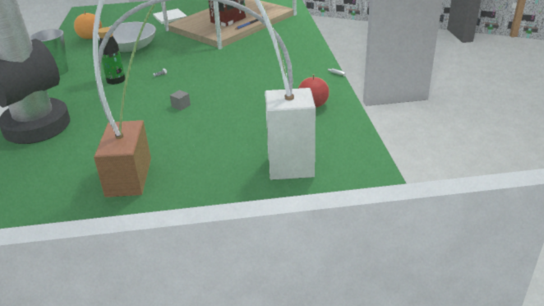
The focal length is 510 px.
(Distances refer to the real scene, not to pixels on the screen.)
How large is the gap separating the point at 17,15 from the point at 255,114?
456 millimetres

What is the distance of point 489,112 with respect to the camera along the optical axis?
258.1 centimetres

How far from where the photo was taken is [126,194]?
80.6 cm

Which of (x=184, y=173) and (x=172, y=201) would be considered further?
(x=184, y=173)

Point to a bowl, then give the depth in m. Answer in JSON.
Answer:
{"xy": [131, 34], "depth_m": 1.346}

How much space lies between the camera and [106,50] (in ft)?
3.57

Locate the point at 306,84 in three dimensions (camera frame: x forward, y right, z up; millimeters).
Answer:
(986, 66, 133)

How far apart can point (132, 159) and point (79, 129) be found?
273 millimetres

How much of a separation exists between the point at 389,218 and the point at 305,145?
36.0 centimetres

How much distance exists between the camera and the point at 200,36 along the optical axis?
1.31m

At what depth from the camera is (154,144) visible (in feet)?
3.05

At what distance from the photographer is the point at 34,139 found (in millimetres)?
939

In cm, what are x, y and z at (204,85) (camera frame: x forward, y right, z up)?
(111.6, -14.9, 14.9)

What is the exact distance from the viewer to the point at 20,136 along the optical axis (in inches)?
36.65

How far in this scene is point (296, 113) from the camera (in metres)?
0.76

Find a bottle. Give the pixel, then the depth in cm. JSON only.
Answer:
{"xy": [111, 59], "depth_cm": 110.1}

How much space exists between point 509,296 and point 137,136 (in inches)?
21.89

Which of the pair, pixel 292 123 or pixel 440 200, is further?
pixel 292 123

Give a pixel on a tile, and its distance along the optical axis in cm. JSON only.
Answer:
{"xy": [172, 16], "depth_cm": 146.9}
